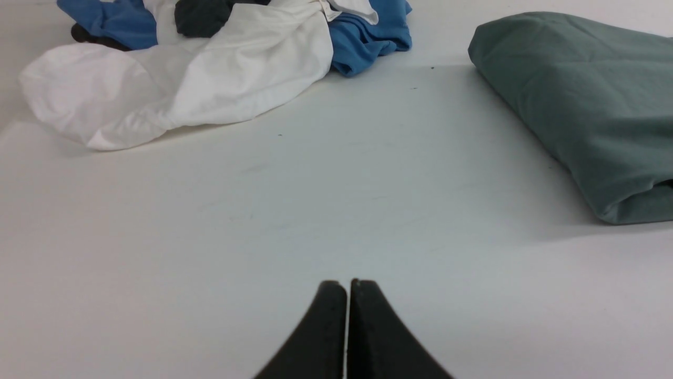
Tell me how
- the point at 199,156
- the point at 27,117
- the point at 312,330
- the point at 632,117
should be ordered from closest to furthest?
the point at 312,330, the point at 632,117, the point at 199,156, the point at 27,117

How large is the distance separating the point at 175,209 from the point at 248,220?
5.8 centimetres

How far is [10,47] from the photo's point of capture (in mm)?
597

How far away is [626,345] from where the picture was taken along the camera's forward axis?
0.793 feet

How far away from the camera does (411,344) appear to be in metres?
0.085

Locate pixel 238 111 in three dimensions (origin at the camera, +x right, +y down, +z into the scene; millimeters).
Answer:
(-90, -76, 428)

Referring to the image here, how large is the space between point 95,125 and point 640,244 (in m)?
0.421

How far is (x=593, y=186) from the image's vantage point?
0.294 metres

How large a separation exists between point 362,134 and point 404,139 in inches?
1.41

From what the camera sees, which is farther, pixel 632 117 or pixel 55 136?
pixel 55 136

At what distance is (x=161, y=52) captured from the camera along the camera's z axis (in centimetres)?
46.9

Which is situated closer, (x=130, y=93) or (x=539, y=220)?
(x=539, y=220)

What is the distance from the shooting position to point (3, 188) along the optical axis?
37.8 cm

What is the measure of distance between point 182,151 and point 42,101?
0.432 ft

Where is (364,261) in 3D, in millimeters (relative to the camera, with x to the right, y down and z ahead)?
(16, 41, 297)

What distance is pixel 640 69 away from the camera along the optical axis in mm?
364

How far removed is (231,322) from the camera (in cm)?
26.9

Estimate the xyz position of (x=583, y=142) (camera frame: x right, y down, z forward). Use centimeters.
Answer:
(15.8, -3.4, 30.9)

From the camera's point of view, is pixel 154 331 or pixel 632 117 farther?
pixel 632 117

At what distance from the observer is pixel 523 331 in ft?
0.828

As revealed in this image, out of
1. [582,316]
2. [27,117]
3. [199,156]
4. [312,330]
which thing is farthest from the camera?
[27,117]

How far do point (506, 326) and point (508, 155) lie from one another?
0.161 meters

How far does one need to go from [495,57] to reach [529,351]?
275mm
